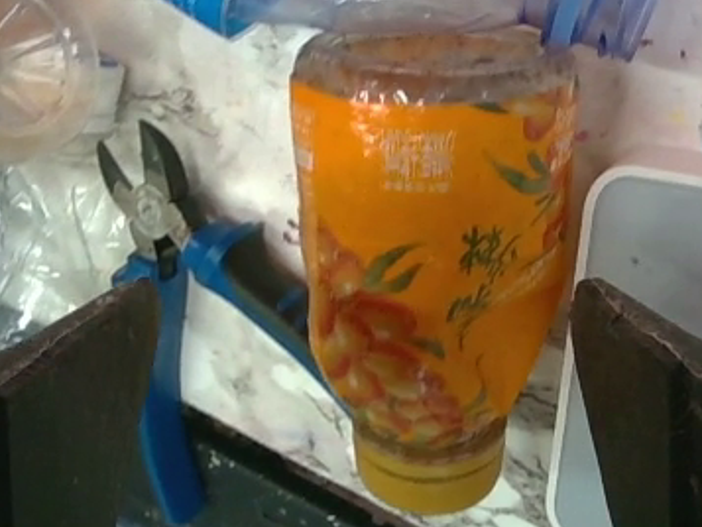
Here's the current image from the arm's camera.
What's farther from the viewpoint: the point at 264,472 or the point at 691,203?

point at 264,472

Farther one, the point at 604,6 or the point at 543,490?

point at 543,490

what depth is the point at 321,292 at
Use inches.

6.6

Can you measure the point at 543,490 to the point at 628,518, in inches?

4.6

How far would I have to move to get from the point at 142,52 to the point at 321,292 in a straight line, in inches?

5.0

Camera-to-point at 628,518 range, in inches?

4.6

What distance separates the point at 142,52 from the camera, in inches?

9.8

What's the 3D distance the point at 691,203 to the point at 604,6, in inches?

1.9

